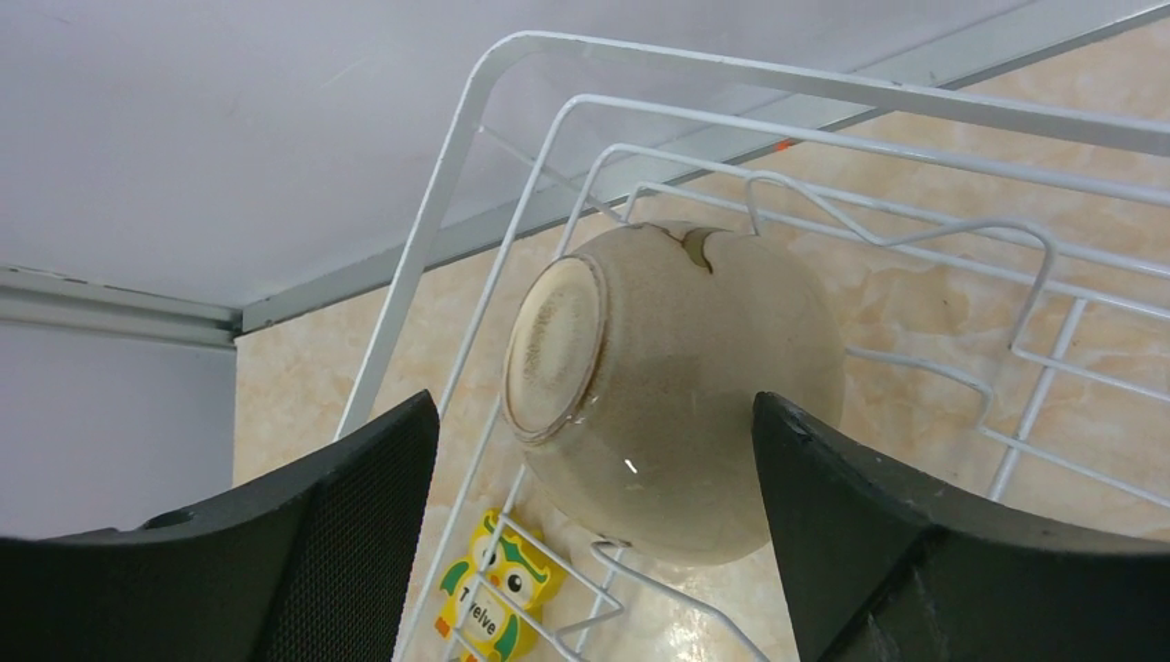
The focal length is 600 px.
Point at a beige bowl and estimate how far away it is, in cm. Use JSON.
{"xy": [676, 323], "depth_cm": 15.1}
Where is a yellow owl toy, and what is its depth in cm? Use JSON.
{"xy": [522, 571], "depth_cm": 27.7}
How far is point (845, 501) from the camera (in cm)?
9.4
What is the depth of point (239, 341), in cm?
45.8
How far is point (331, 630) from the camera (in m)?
0.089
